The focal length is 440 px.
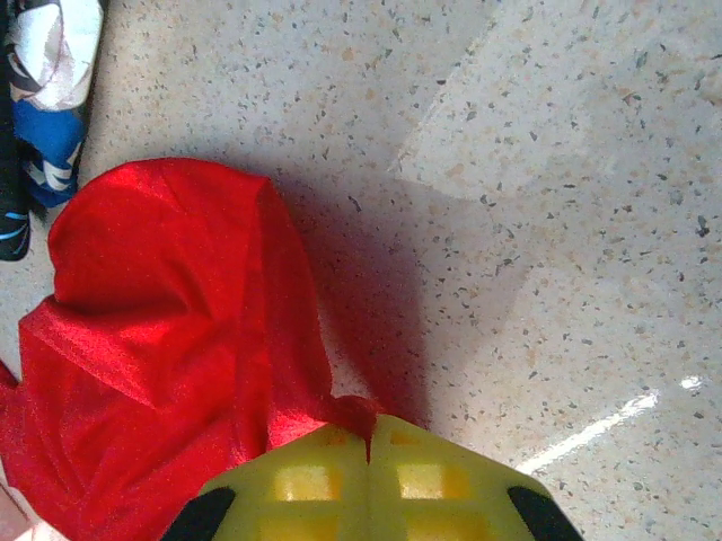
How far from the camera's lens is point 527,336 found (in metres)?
0.165

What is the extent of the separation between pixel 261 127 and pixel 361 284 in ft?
0.271

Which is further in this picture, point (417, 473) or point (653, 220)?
point (653, 220)

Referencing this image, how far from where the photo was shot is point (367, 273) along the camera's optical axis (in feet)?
0.631

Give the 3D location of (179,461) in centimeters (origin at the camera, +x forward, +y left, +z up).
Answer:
(27.4, 11.4, -11.7)

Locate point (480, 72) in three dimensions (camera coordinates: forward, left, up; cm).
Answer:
(14.5, -3.9, 6.7)

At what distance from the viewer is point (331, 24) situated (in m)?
0.165

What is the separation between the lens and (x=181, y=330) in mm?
252

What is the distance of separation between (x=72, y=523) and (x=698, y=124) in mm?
506

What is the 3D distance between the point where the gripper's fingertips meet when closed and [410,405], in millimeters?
115

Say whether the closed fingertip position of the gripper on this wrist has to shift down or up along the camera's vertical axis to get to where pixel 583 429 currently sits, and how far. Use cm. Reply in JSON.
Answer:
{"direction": "down", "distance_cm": 2.4}

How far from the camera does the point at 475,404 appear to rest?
18.6cm

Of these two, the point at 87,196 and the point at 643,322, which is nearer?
the point at 643,322

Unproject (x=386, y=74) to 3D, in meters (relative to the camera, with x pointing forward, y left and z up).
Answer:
(0.160, -0.009, 0.073)

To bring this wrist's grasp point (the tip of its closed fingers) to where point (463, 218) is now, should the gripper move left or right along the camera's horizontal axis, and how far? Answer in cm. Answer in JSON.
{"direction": "right", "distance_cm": 3.6}

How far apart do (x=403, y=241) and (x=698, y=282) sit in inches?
3.88

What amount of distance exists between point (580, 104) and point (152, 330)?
0.239 metres

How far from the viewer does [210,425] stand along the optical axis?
10.40 inches

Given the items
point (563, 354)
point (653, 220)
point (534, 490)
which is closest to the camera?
point (534, 490)

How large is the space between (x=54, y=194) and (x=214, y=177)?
14.2 cm

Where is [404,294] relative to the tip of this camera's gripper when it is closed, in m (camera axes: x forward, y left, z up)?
(0.094, -0.016, 0.026)

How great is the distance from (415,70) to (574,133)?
5.8 centimetres

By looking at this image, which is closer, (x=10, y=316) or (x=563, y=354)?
(x=563, y=354)

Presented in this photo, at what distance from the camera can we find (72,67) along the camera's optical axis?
0.709 ft

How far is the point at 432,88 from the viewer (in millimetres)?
154

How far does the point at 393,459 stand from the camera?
0.071 meters

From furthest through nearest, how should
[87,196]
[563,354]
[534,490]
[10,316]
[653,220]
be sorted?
[10,316]
[87,196]
[563,354]
[653,220]
[534,490]
